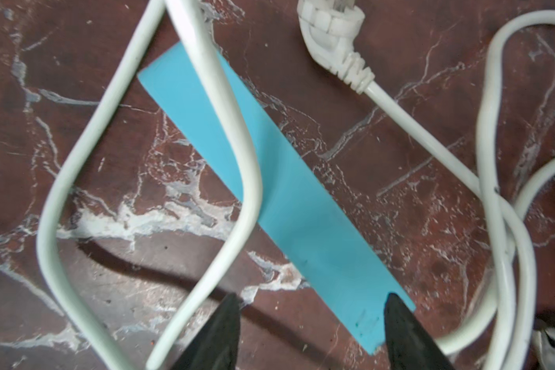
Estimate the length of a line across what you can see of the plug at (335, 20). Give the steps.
Real size ~ 3.4 cm
Edges: (299, 24), (364, 17)
Apparent size = sqrt((364 - 299)**2 + (24 - 17)**2) = 65 px
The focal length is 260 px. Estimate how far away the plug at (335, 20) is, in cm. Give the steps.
Distance = focal length * real size / apparent size = 260 * 3.4 / 65 = 13.6 cm
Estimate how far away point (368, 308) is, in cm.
12.1
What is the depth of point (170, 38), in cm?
14.8
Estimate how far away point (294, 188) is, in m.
0.113
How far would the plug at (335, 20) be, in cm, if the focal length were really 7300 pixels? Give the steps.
Distance = focal length * real size / apparent size = 7300 * 3.4 / 65 = 381.8 cm
